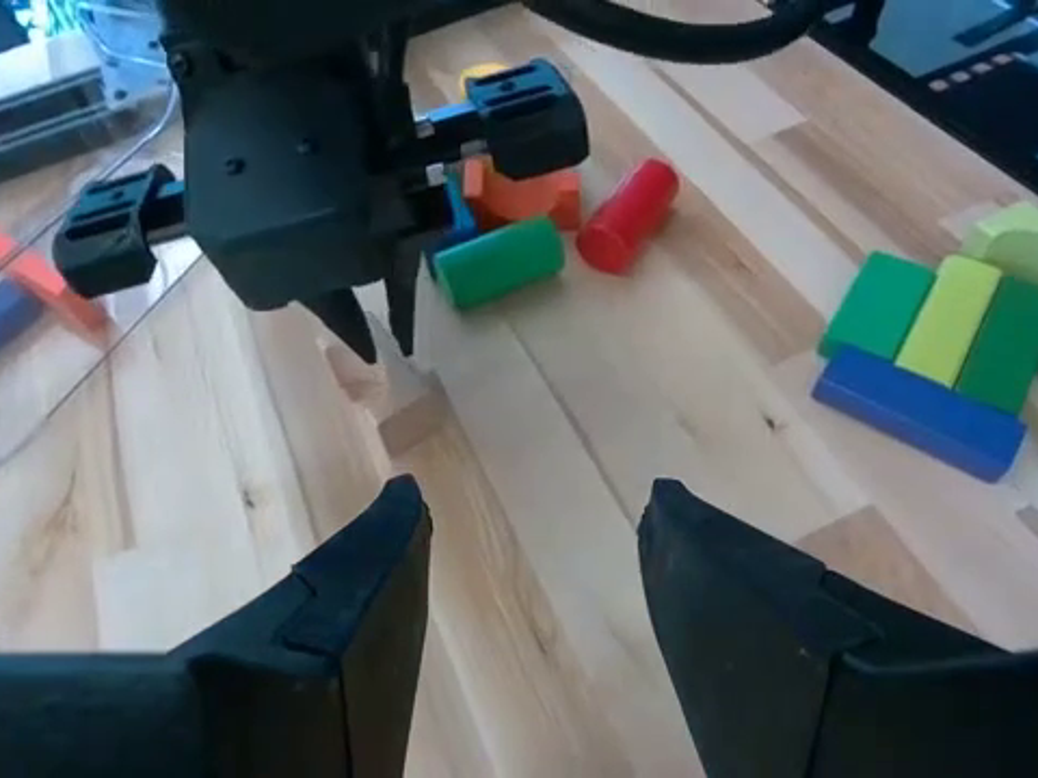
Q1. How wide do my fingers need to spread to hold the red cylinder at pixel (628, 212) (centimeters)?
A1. Looks like 2.9 cm.

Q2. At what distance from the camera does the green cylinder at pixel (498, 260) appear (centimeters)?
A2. Roughly 34.7 cm from the viewpoint.

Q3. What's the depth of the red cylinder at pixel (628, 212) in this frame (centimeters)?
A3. Around 35.1 cm.

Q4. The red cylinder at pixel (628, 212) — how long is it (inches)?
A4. 2.7 in.

